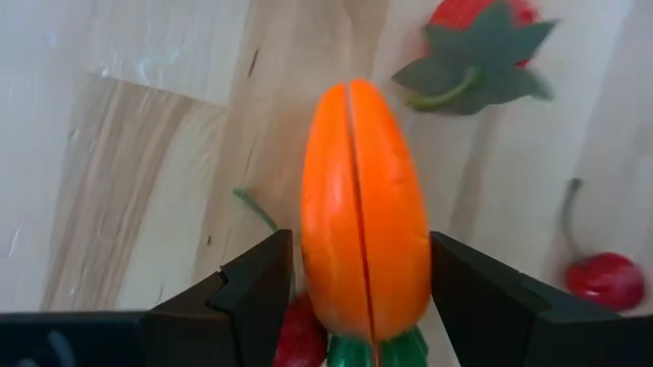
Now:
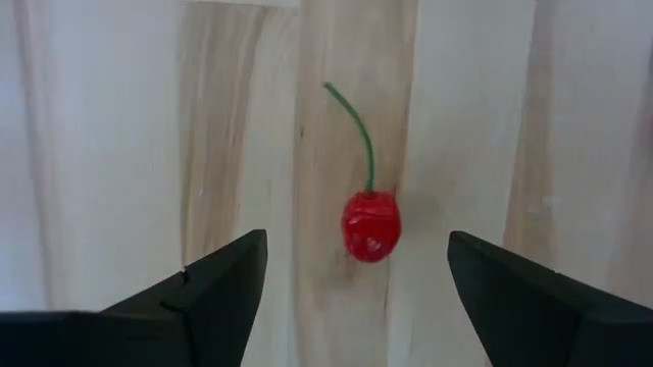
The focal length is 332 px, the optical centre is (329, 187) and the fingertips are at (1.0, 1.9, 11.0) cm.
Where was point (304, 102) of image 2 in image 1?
[216, 209]
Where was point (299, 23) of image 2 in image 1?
[225, 123]
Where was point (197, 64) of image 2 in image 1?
[94, 144]
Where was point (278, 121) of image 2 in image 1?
[182, 224]
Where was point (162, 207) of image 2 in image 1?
[14, 304]
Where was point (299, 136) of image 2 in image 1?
[205, 244]
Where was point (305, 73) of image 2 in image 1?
[222, 179]
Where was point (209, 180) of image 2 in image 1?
[85, 279]
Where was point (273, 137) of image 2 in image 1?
[174, 240]
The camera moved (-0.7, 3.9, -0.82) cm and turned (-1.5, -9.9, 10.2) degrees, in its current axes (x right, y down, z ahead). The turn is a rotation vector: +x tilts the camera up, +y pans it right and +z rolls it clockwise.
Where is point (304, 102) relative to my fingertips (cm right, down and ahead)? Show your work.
Match in image 1: (216, 209)
Lens distortion: small
With the camera's turn undone = (216, 209) rotated by (1.5, 9.9, -10.2) degrees = (282, 213)
Parallax in y = 213 − 102 = 111 px
Pixels from centre = 213 − 187 = 26 px
Depth = (focal length × move down − pixels from centre × move ahead) ÷ parallax = (332 × 3.9 − 26 × (-0.82)) ÷ 111 = (1294.8 − (-21.32)) ÷ 111 = 1316.12 ÷ 111 = 11.9 cm
Right of the camera = (x − centre x) × depth ÷ focal length = (304 − 329) × 11.9 ÷ 332 = -0.9 cm
Down from the camera = (y − centre y) × depth ÷ focal length = (102 − 187) × 11.9 ÷ 332 = -3.0 cm
Offset = (right, down, depth) − fingertips = (-0.9, -3.0, 11.9) − (1.0, 1.9, 11.0) = (-1.9, -4.9, 0.9) cm
Between the fingers? no
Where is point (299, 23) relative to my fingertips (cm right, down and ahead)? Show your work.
Match in image 1: (225, 123)
Lens distortion: small
With the camera's turn undone = (225, 123) rotated by (1.5, 9.9, -10.2) degrees = (275, 131)
Parallax in y = 131 − 23 = 108 px
Pixels from centre = 131 − 187 = -56 px
Depth = (focal length × move down − pixels from centre × move ahead) ÷ parallax = (332 × 3.9 − (-56) × (-0.82)) ÷ 108 = (1294.8 − 45.92) ÷ 108 = 1248.88 ÷ 108 = 11.6 cm
Right of the camera = (x − centre x) × depth ÷ focal length = (299 − 329) × 11.6 ÷ 332 = -1.0 cm
Down from the camera = (y − centre y) × depth ÷ focal length = (23 − 187) × 11.6 ÷ 332 = -5.7 cm
Offset = (right, down, depth) − fingertips = (-1.0, -5.7, 11.6) − (1.0, 1.9, 11.0) = (-2.0, -7.6, 0.6) cm
Between the fingers? no
